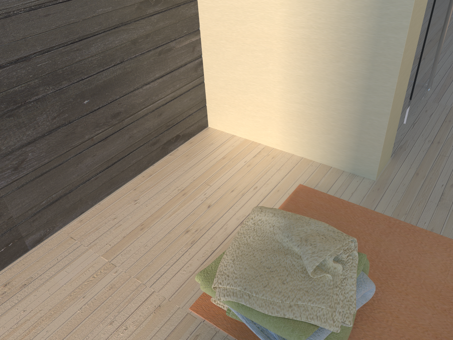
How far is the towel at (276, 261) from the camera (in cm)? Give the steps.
Opposite edges: (217, 269), (355, 307)
True span: about 40.6 cm
Apparent span = sqrt((355 - 217)^2 + (307 - 269)^2) = 143 px
Focal length: about 390 px
Distance from the camera = focal length * true span / apparent span = 390 * 40.6 / 143 = 110.7 cm
